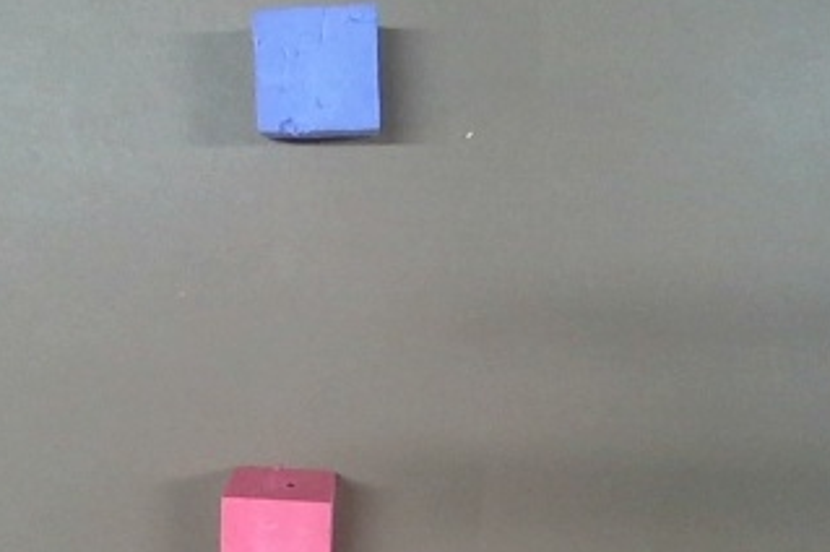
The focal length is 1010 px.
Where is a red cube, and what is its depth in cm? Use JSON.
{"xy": [277, 535], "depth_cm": 55.2}
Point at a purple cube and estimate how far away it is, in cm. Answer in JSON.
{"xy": [318, 74], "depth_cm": 49.7}
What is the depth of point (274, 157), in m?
0.564
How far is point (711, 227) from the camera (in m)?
0.565
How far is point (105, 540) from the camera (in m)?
0.618
